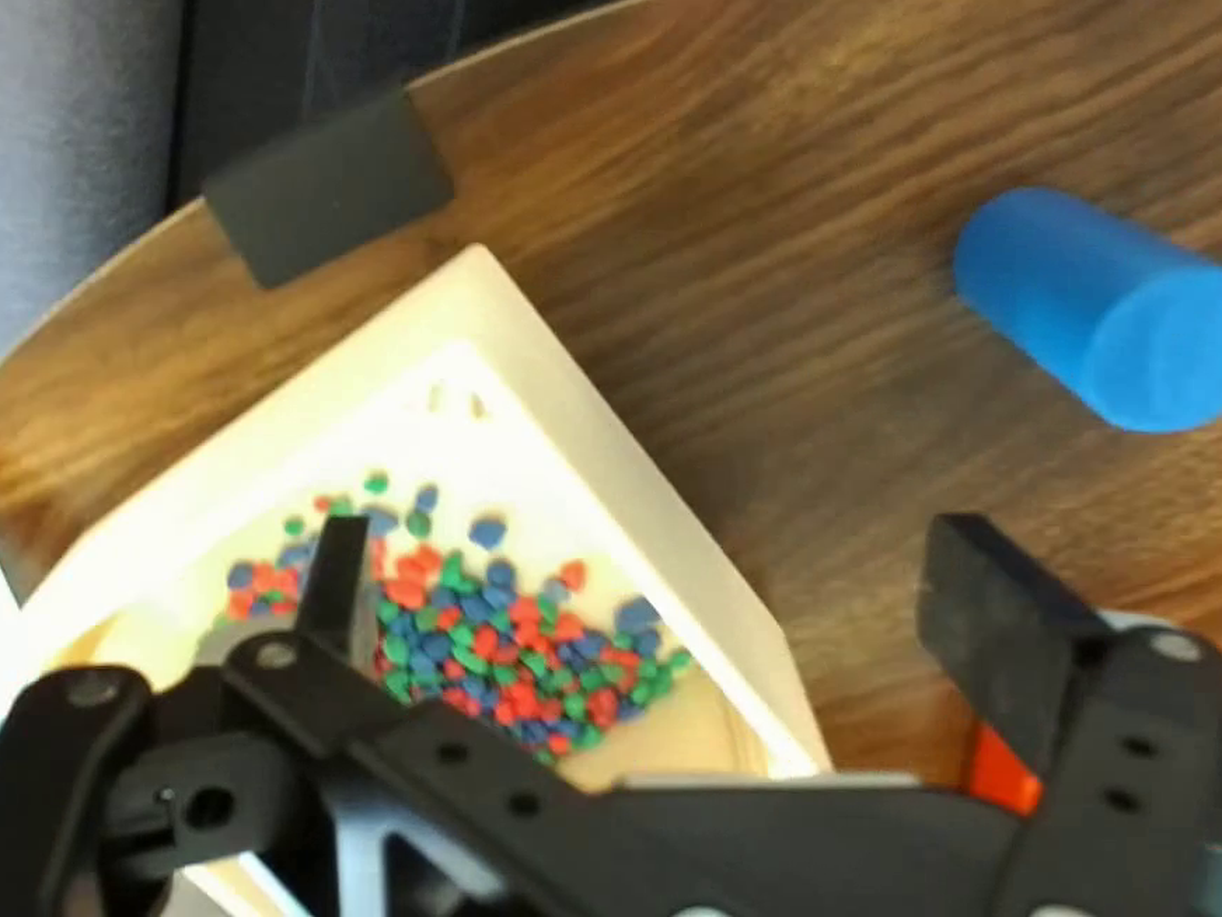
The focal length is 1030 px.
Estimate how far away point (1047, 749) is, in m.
0.128
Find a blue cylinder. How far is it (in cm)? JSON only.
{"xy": [1142, 323], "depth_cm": 16.7}
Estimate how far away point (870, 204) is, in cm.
22.1
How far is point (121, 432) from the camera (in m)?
0.262
